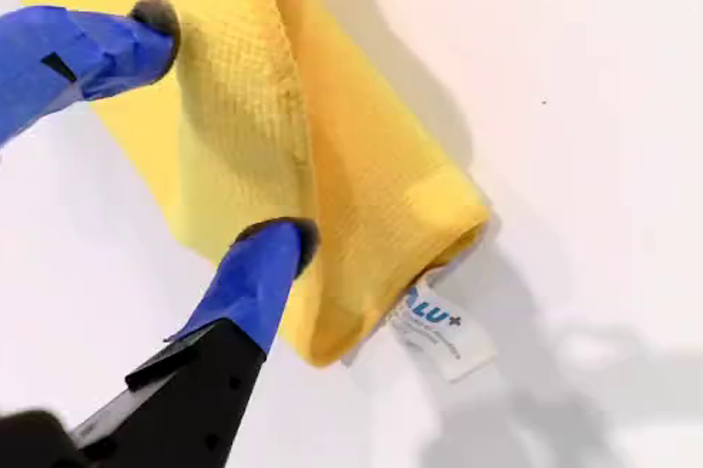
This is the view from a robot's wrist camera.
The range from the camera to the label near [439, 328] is 19.0 centimeters.
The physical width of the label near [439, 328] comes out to 2.9 centimeters.
